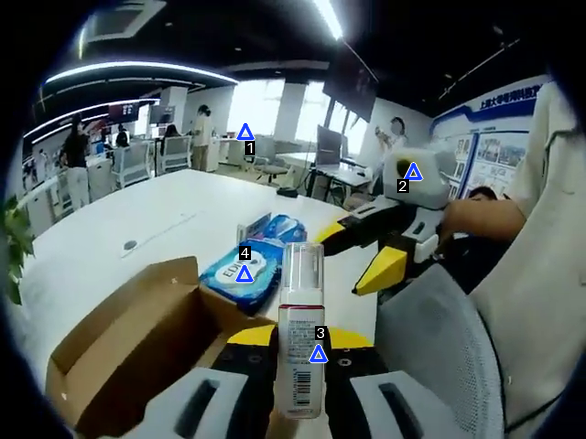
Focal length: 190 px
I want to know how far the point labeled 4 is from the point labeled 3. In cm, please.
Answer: 25
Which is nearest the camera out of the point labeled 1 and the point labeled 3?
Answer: point labeled 3
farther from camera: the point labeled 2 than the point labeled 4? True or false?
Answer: false
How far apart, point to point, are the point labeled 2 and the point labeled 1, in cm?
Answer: 513
